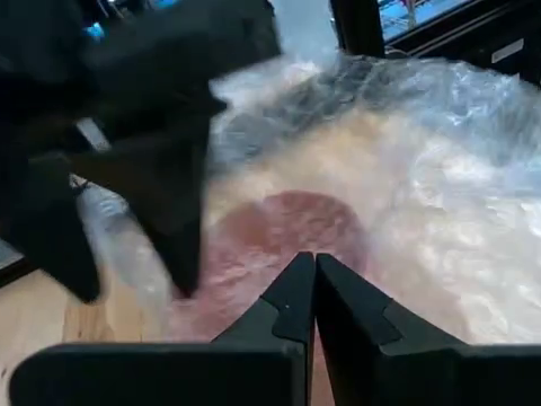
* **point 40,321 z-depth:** 0.323 m.
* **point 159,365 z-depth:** 0.034 m.
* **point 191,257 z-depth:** 0.161 m.
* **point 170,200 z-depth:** 0.150 m.
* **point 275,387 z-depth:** 0.035 m.
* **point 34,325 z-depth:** 0.322 m.
